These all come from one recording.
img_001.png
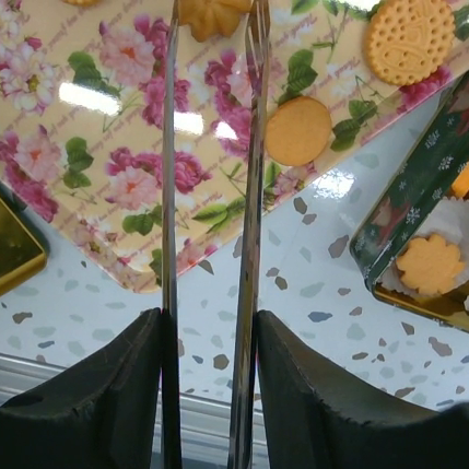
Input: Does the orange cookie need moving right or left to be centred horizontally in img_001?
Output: left
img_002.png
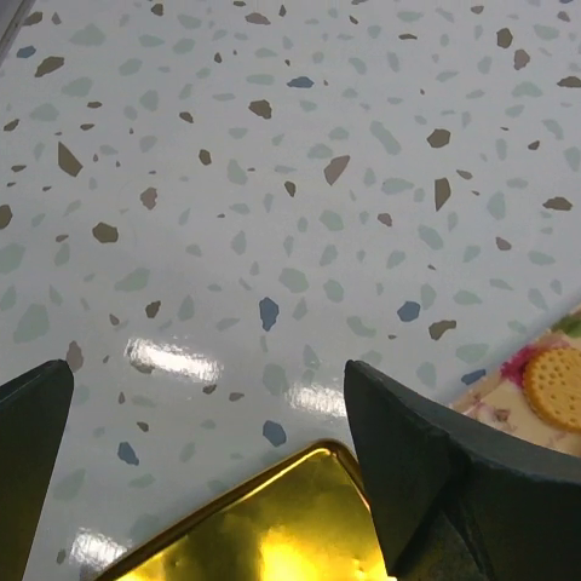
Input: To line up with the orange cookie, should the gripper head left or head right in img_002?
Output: right
